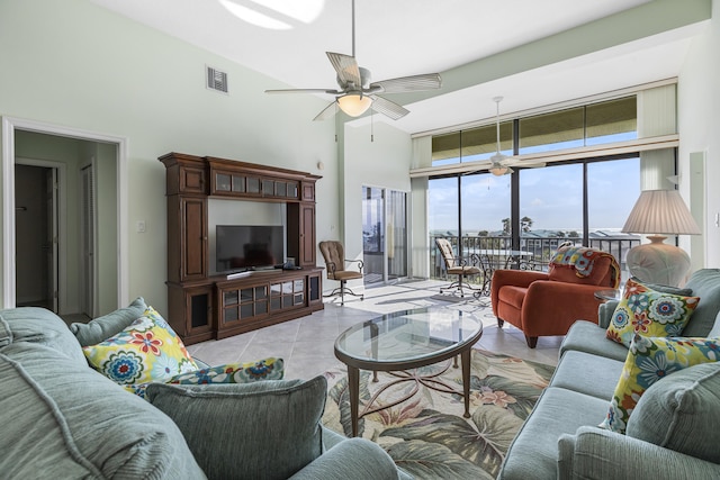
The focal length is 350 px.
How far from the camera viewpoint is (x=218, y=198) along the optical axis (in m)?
4.15

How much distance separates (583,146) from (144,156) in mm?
6038

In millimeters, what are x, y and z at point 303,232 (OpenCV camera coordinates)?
(-788, -109, 4797)

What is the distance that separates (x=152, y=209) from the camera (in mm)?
3746

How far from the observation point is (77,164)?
182 inches

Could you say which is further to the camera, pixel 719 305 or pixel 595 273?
pixel 595 273

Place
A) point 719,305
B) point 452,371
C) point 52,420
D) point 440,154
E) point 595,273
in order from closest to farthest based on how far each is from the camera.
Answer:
point 52,420 → point 719,305 → point 452,371 → point 595,273 → point 440,154

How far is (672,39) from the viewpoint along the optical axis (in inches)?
134

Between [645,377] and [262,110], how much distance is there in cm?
484

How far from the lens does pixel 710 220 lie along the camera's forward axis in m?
3.30

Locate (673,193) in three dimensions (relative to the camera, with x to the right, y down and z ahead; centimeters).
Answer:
(261, -38, 288)

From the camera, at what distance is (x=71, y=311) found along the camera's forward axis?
15.1 feet

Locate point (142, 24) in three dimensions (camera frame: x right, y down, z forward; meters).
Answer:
(-2.26, -2.24, 3.59)

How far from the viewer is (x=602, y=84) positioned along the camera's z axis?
4859mm

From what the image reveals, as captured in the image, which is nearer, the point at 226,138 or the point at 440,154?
the point at 226,138

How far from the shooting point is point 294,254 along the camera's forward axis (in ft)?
16.0

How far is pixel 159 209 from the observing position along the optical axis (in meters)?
3.80

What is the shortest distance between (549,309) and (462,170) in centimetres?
397

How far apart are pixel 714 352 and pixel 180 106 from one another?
4.61m

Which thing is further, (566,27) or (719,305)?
(566,27)

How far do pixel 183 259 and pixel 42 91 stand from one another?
1.86 m

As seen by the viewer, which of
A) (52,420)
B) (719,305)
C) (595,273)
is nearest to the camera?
(52,420)

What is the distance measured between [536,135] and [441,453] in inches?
225
